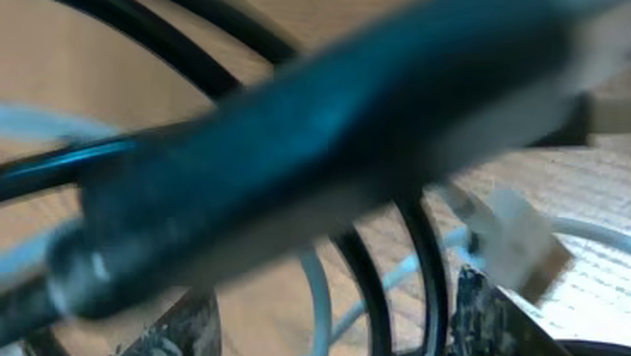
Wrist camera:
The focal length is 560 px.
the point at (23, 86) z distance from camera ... 58.7 centimetres
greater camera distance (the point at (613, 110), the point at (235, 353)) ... The point at (235, 353)
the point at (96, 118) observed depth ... 45.3 centimetres
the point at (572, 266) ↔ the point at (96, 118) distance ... 38.5 centimetres
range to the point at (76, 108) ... 48.2 centimetres
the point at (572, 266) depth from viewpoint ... 18.2 centimetres
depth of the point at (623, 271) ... 17.1 centimetres
